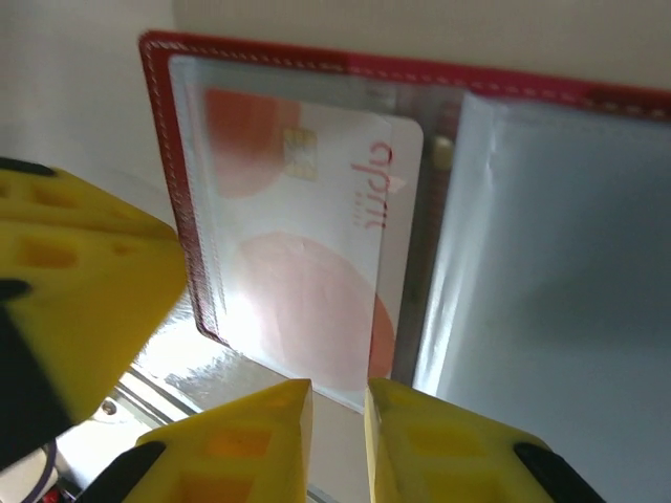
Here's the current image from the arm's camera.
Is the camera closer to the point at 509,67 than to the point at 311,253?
yes
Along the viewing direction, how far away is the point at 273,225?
roughly 113 mm
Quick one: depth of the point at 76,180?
roughly 105 mm
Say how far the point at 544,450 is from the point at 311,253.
roughly 69 mm
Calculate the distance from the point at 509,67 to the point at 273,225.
roughly 68 mm
